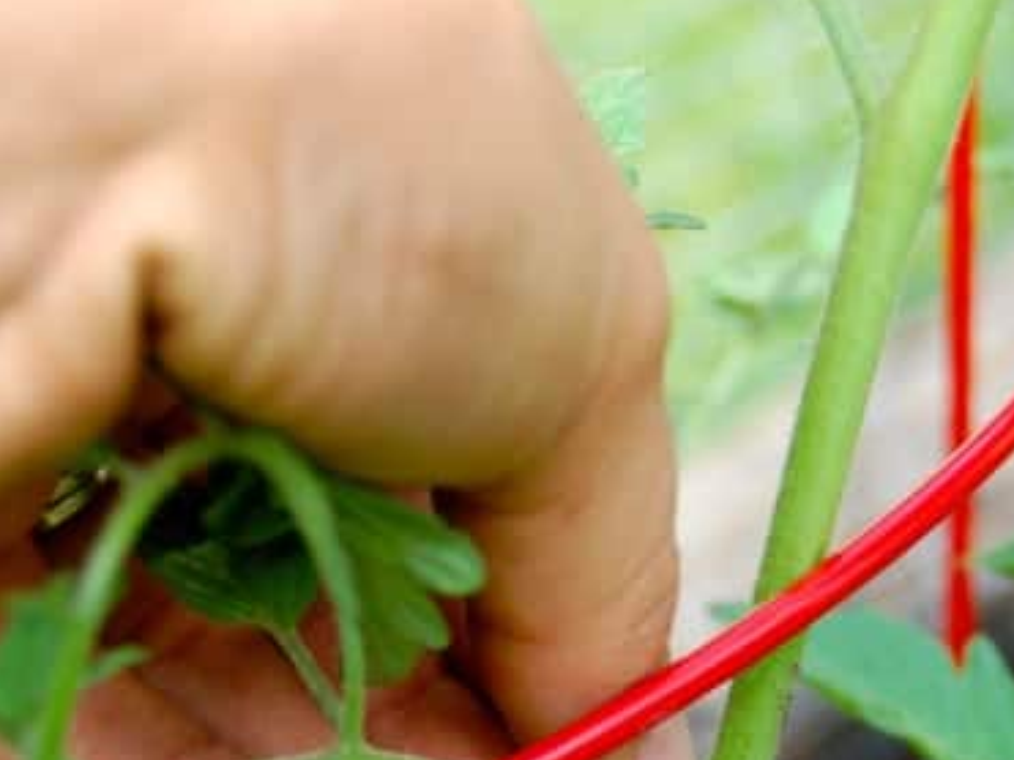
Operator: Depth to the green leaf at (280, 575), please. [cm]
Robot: 43.6 centimeters
